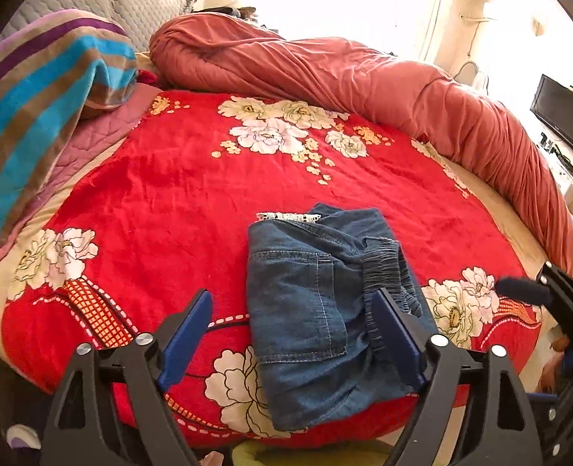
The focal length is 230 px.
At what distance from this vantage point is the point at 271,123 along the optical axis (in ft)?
1.592

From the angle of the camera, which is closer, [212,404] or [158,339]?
[158,339]

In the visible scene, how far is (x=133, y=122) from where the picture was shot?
431 mm

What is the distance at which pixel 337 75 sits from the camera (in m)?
0.575

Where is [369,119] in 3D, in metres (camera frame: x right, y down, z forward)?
(0.254, -0.351, 0.633)

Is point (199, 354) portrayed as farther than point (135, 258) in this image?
No

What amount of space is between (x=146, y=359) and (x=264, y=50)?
773 mm

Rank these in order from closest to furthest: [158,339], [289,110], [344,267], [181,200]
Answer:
[158,339] < [344,267] < [181,200] < [289,110]

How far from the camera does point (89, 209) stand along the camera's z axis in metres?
0.244

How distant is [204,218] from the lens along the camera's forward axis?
0.272 metres

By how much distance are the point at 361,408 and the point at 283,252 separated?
0.483 ft

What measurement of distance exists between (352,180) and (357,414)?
354 millimetres

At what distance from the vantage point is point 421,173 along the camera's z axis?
48.6 centimetres

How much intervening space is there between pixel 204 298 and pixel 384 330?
0.087 m

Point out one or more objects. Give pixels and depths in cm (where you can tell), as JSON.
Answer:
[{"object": "striped towel", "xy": [51, 104]}, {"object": "black screen", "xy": [561, 111]}, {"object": "rolled salmon duvet", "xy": [367, 77], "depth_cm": 57.8}, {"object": "blue denim pants", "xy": [314, 313], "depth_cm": 17.3}, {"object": "red floral blanket", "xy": [169, 203], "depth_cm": 28.1}]

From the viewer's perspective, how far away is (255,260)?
0.212 m

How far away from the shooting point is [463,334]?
0.697 feet

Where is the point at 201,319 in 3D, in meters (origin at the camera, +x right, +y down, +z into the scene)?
(-0.040, 0.040, 0.099)
